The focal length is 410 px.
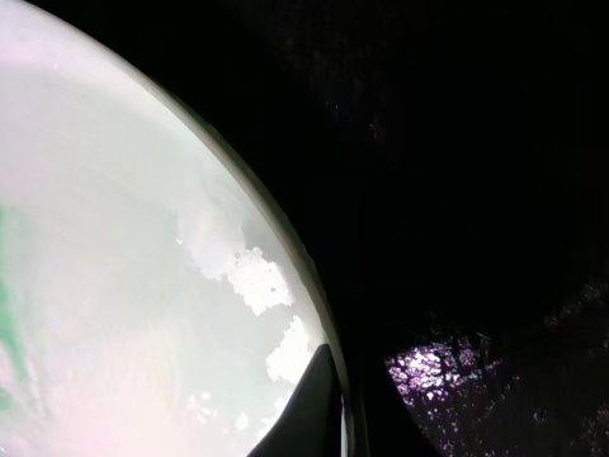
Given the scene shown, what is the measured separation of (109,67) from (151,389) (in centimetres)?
8.5

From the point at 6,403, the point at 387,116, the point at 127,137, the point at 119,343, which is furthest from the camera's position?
the point at 6,403

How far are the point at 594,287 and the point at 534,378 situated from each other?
0.02m

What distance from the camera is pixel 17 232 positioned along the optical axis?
117 mm

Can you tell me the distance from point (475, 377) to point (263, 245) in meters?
0.06

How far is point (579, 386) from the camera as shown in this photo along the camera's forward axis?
0.08m

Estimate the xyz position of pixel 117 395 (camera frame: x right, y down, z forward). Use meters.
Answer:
(-0.055, 0.050, 0.127)

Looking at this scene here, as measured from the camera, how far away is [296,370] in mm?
100

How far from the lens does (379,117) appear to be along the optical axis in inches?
2.99

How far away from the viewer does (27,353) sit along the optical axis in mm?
133

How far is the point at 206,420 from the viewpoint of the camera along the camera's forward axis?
4.64 inches

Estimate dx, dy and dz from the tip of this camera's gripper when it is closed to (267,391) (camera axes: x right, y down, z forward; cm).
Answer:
(-1.8, 0.7, 1.2)

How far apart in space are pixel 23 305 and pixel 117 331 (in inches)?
1.24

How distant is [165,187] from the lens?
9.7 cm

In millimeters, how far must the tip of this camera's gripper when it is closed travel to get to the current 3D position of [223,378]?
34

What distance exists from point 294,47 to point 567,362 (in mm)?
83

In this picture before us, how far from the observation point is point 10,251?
0.12m

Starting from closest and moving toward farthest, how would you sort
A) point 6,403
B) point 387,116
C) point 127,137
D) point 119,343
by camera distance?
1. point 387,116
2. point 127,137
3. point 119,343
4. point 6,403

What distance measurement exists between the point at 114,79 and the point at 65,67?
1.3cm

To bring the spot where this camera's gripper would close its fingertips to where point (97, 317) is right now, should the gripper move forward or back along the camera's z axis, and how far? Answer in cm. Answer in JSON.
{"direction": "forward", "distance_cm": 2.4}

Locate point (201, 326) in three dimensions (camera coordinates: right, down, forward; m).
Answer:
(-0.026, 0.025, 0.107)

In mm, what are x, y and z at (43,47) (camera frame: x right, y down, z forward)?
(-57, -40, 95)

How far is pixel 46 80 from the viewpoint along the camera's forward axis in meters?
0.10

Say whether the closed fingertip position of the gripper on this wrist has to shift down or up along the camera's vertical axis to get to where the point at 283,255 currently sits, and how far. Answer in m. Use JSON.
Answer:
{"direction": "up", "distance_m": 0.028}

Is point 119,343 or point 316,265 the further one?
point 119,343

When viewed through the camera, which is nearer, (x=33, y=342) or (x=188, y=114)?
(x=188, y=114)
